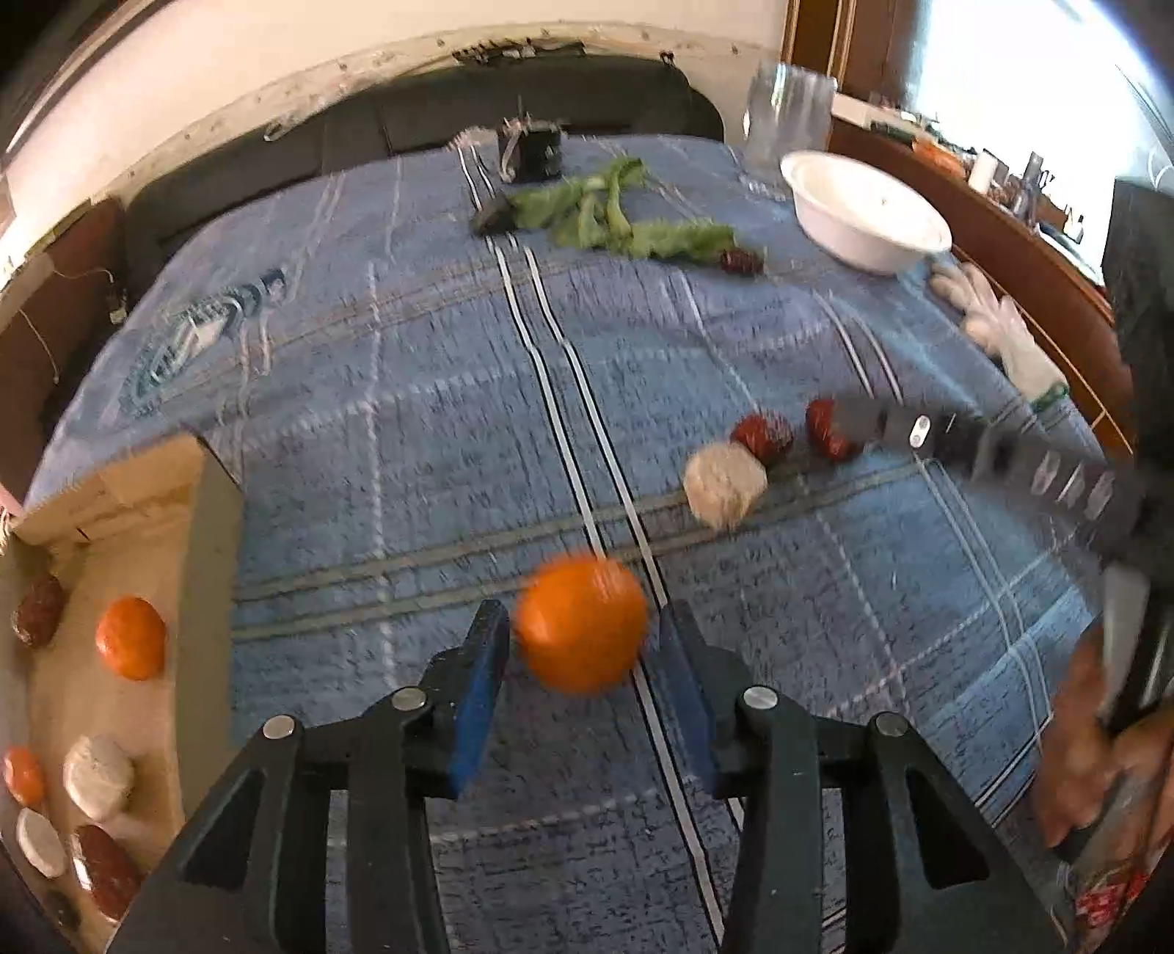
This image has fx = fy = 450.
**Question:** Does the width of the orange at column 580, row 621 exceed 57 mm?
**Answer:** No.

